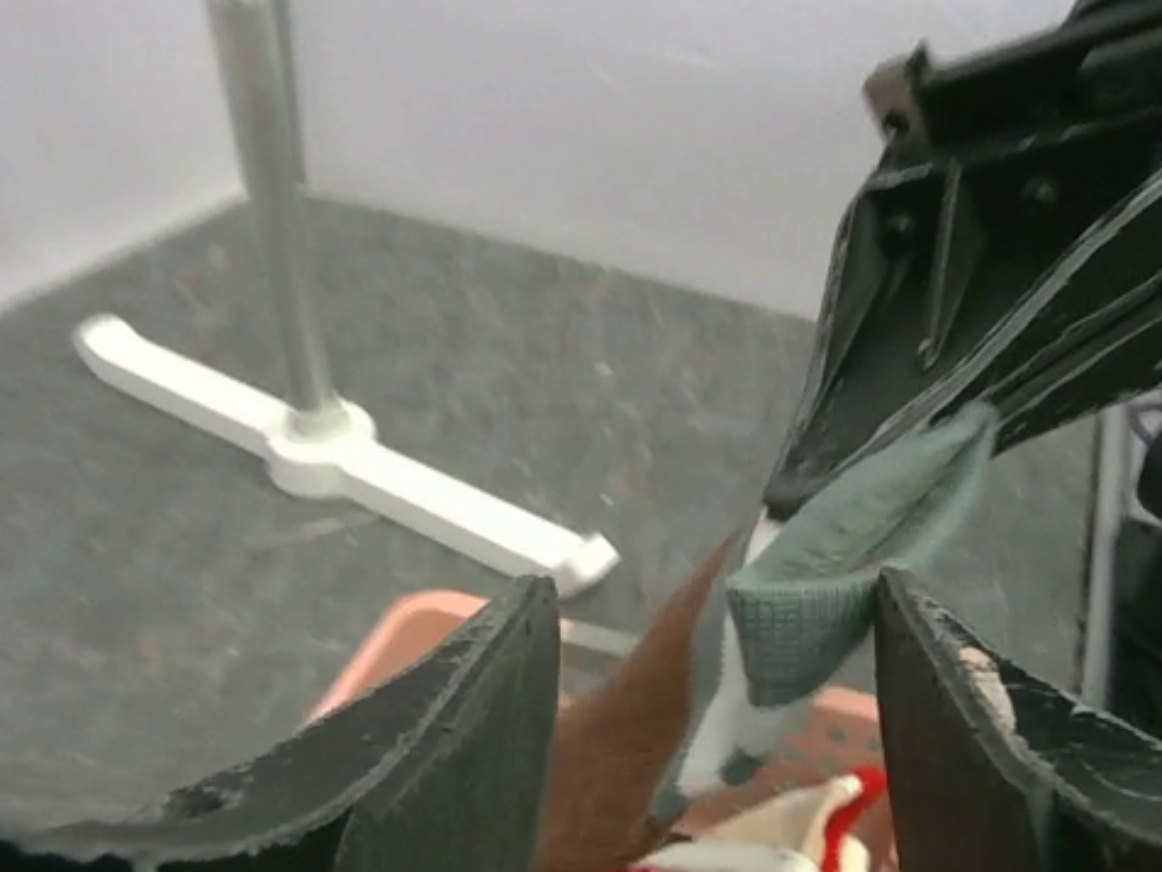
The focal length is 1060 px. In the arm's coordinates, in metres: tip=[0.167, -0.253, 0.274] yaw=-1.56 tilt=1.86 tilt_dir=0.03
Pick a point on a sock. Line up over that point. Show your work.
Sock: at (785, 617)
Where the gripper would land: (714, 594)
Gap right in the picture: about 0.010 m
Gap up in the picture: about -0.006 m
Picture right, in the arm's axes = (cos(yaw), sin(yaw)) = (cos(-1.56), sin(-1.56)) = (0.011, -1.000)
Picture up, in the arm's axes = (-sin(yaw), cos(yaw)) = (1.000, 0.011)
Move = gap right * picture right + gap up * picture up = 0.010 * (0.011, -1.000) + (-0.006) * (1.000, 0.011) = (-0.006, -0.010) m
Target = tip + move = (0.167, -0.253) + (-0.006, -0.010) = (0.161, -0.263) m
Distance to move = sqrt((-0.006)^2 + (-0.010)^2) = 0.012 m
Lined up before the move (within 0.02 m)? 0.012 < 0.02, so yes
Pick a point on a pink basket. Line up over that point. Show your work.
Pink basket: at (836, 741)
Where the gripper would land: (714, 594)
Gap right in the picture: about 0.060 m
Gap up in the picture: about 0.151 m, ignoring height (the point only appears below the landing spot because of the viewpoint)
Picture right, in the arm's axes = (cos(yaw), sin(yaw)) = (cos(-1.56), sin(-1.56)) = (0.011, -1.000)
Picture up, in the arm's axes = (-sin(yaw), cos(yaw)) = (1.000, 0.011)
Move = gap right * picture right + gap up * picture up = 0.060 * (0.011, -1.000) + 0.151 * (1.000, 0.011) = (0.152, -0.058) m
Target = tip + move = (0.167, -0.253) + (0.152, -0.058) = (0.319, -0.311) m
Distance to move = sqrt(0.152^2 + (-0.058)^2) = 0.163 m
Lined up before the move (within 0.02 m)? 0.163 >= 0.02, so no
